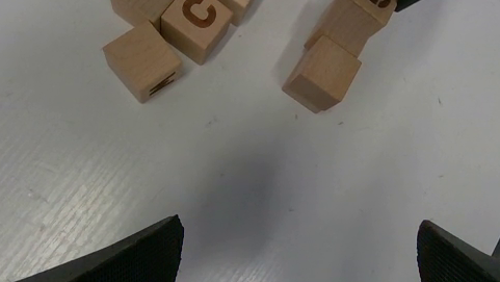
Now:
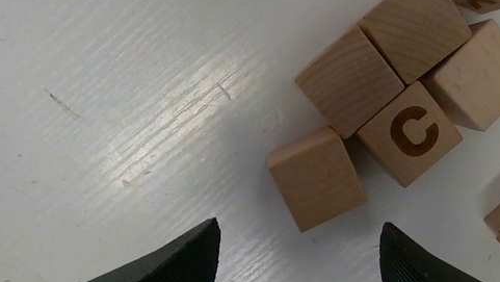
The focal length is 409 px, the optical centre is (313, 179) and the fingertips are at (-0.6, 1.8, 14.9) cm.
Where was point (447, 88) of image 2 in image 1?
out of view
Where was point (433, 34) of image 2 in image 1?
out of view
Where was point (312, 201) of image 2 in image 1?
[141, 67]
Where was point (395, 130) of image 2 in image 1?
[186, 12]
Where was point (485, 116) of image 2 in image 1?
out of view
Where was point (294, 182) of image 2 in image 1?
[124, 54]
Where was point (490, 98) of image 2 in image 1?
out of view
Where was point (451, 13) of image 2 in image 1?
out of view
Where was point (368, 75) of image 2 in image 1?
out of view
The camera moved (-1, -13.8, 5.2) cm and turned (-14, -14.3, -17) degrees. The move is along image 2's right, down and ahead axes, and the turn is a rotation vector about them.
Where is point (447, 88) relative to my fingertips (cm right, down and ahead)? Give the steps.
In image 1: out of view, so can't triangulate
Depth by eye ≈ 15.0 cm
Right of the camera = (x - centre x) * depth / focal length = (447 - 313) * 15.0 / 409 = 4.9 cm
Down from the camera = (y - centre y) * depth / focal length = (88 - 179) * 15.0 / 409 = -3.3 cm
From the fingertips = (right, down, depth) - fingertips = (4.9, -3.3, 15.0) - (-0.6, 1.8, 14.9) = (5.5, -5.1, 0.1) cm
Is that point where the fingertips would close? no
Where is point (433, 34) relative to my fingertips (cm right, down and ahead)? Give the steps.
In image 1: out of view, so can't triangulate
Depth by eye ≈ 14.6 cm
Right of the camera = (x - centre x) * depth / focal length = (433 - 313) * 14.6 / 409 = 4.3 cm
Down from the camera = (y - centre y) * depth / focal length = (34 - 179) * 14.6 / 409 = -5.2 cm
From the fingertips = (right, down, depth) - fingertips = (4.3, -5.2, 14.6) - (-0.6, 1.8, 14.9) = (4.9, -7.0, -0.3) cm
Is that point where the fingertips would close? no
